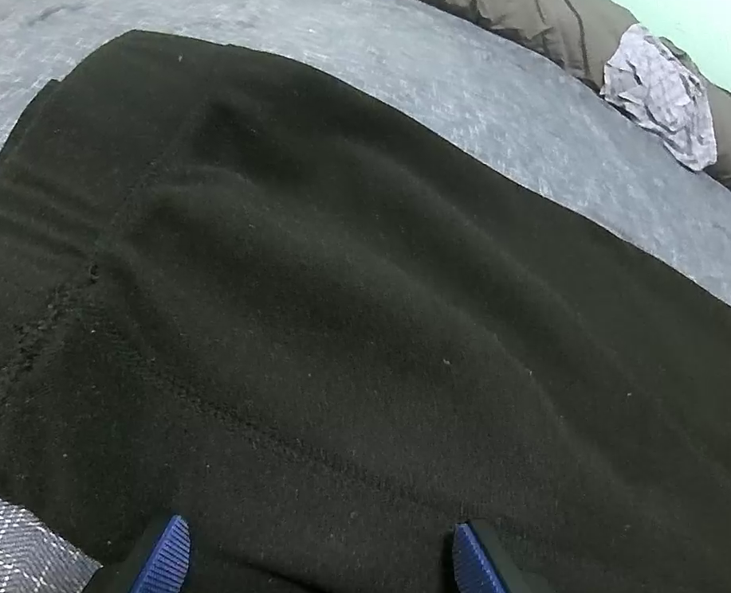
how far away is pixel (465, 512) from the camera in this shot About 11.5 centimeters
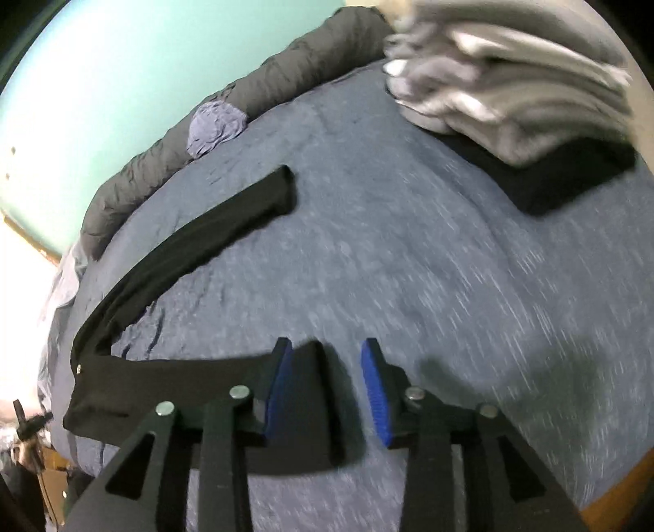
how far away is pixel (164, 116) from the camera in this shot About 87.9 centimeters
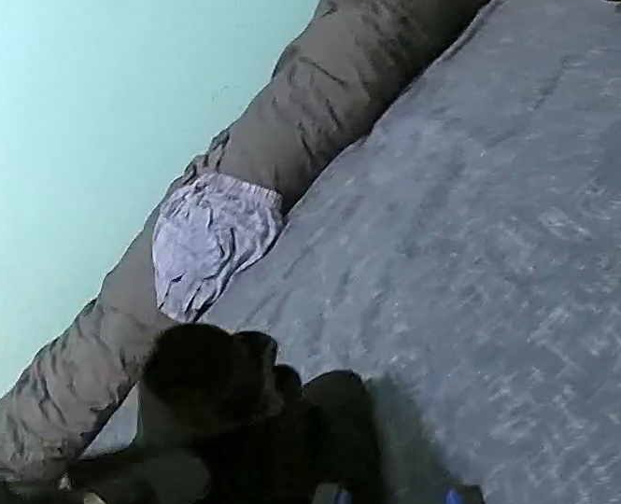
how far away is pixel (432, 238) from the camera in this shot About 39.7 centimeters
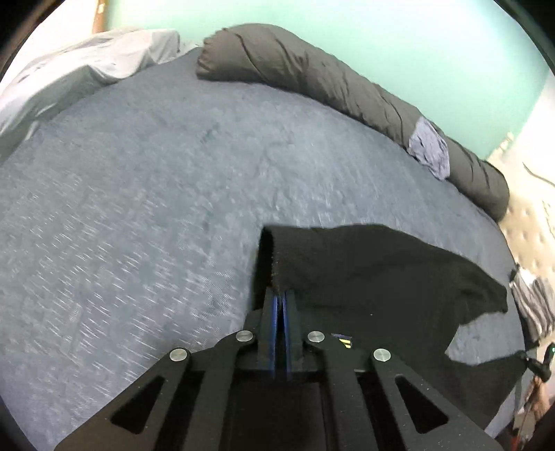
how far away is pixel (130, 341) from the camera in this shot About 13.0 centimeters
